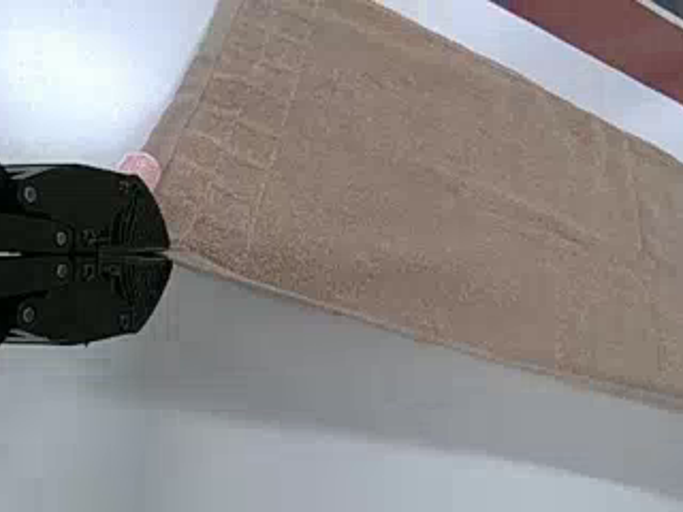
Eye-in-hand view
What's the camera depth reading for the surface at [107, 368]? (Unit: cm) ~22.0 cm
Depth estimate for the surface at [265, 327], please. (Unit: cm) ~26.0 cm
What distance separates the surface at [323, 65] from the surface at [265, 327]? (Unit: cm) ~20.8 cm
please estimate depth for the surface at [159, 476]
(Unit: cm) ~21.0 cm
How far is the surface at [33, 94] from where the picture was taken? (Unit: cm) ~25.5 cm
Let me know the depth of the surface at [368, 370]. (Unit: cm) ~27.5 cm
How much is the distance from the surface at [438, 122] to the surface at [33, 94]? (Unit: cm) ~28.2 cm
